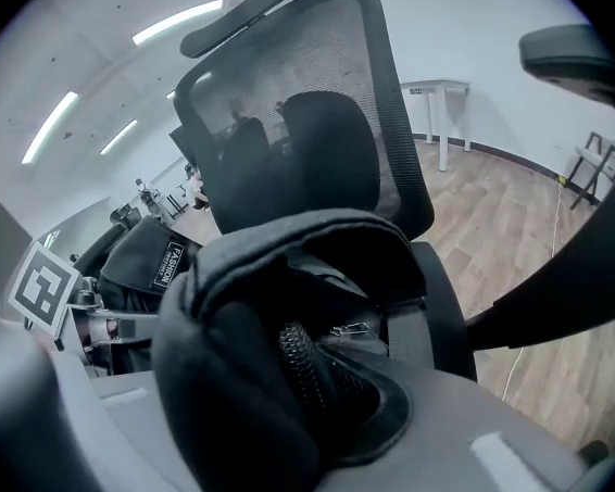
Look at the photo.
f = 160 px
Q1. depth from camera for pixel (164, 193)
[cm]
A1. 390.2 cm

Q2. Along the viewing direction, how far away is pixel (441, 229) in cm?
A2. 80.6 cm

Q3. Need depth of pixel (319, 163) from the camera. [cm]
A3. 26.9 cm

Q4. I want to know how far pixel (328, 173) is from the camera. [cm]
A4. 27.2 cm

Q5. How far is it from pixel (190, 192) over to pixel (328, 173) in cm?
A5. 340.8 cm

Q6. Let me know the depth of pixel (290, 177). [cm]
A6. 29.6 cm

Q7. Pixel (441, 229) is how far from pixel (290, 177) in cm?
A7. 95.2 cm

